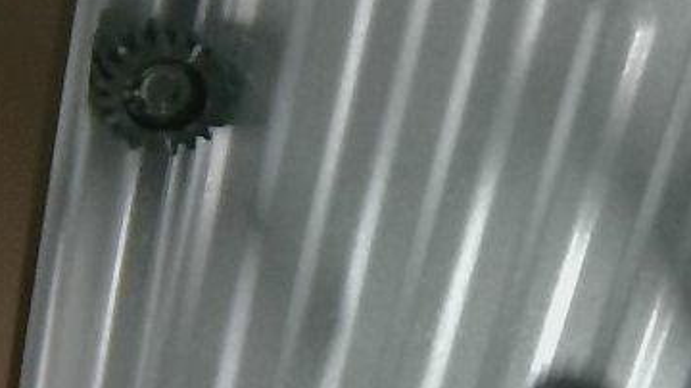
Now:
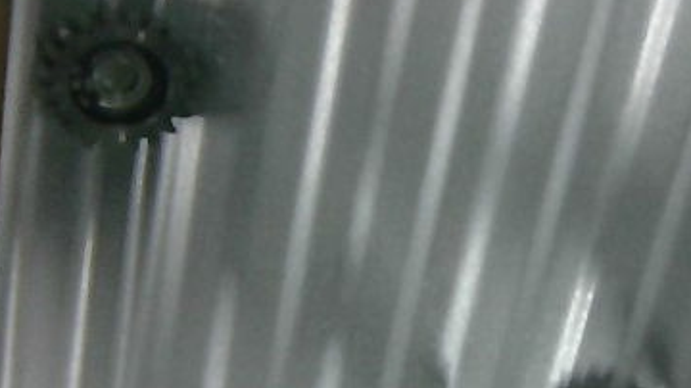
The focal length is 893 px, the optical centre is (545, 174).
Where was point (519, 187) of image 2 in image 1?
[509, 196]
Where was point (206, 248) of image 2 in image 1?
[228, 243]
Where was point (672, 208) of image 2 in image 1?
[644, 218]
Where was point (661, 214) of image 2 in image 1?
[633, 223]
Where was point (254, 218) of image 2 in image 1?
[273, 217]
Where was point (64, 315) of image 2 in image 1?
[97, 300]
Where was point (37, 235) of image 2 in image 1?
[79, 226]
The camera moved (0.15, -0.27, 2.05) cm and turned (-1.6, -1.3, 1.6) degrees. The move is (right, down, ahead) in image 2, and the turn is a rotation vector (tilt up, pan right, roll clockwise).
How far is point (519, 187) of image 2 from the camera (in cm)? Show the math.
In image 1: (509, 196)
Lens distortion: small
Corrected for the turn = (509, 196) rotated by (1.6, 1.3, -1.6) degrees = (530, 172)
Shift in y = 172 - 187 = -15 px
Pixels from centre = 172 - 174 = -2 px
Depth = (focal length · move down - pixels from centre · move ahead) / shift = (893 · (-0.27) - (-2) · 2.05) / (-15) = (-241.11 - (-4.1)) / (-15) = -237.01 / (-15) = 15.8 cm
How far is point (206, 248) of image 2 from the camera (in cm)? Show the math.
In image 1: (228, 243)
Lens distortion: small
Corrected for the turn = (228, 243) rotated by (1.6, 1.3, -1.6) degrees = (253, 226)
Shift in x = 253 - 206 = 47 px
Pixels from centre = 253 - 545 = -292 px
Depth = (focal length · move right - pixels from centre · move ahead) / shift = (893 · 0.15 - (-292) · 2.05) / 47 = (133.95 - (-598.6)) / 47 = 732.55 / 47 = 15.6 cm
